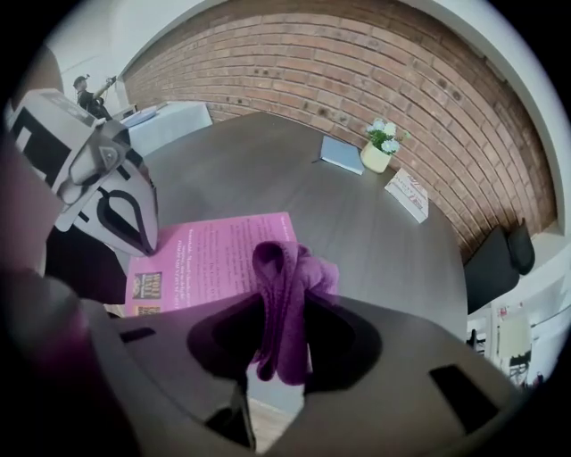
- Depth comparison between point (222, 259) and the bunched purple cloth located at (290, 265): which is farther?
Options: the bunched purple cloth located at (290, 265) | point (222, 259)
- point (222, 259)
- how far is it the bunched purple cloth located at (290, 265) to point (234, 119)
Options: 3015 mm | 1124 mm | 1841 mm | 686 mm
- 686 mm
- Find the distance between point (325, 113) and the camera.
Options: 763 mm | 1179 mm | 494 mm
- 494 mm
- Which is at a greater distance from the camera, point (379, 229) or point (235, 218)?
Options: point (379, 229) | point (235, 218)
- point (379, 229)
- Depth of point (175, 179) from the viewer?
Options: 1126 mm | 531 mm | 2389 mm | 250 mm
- 250 mm
